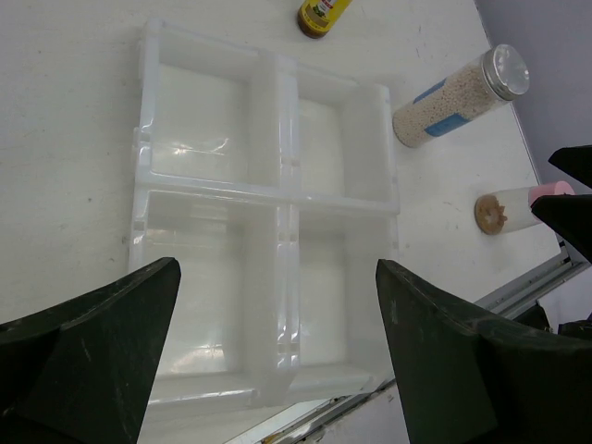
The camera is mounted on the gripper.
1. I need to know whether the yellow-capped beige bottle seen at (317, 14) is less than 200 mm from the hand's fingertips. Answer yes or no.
no
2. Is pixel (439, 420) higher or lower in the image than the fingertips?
lower
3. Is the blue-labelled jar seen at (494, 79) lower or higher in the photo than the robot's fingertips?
higher
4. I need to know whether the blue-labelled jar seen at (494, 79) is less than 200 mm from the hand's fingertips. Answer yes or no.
no
